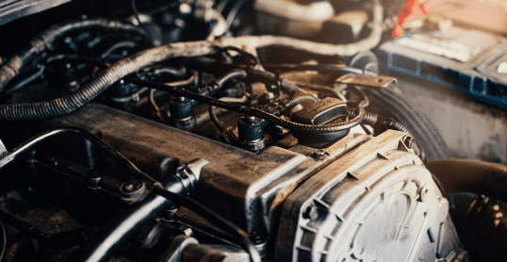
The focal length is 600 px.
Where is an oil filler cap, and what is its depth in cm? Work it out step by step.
Location: (320, 118)
Edges: (298, 140), (344, 102)
Size in the image = √((344 - 298)² + (140 - 102)²) = 60 px
Physical size ≈ 6.8 cm
Distance = focal length × physical size / size in the image = 600 × 6.8 / 60 = 68.0 cm
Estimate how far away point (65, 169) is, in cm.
74.2
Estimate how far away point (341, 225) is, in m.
0.575
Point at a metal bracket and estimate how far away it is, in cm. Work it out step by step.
Location: (366, 80)
Edges: (336, 79), (397, 81)
Size in the image = √((397 - 336)² + (81 - 79)²) = 61 px
Physical size ≈ 8.2 cm
Distance = focal length × physical size / size in the image = 600 × 8.2 / 61 = 80.7 cm
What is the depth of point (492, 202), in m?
0.778
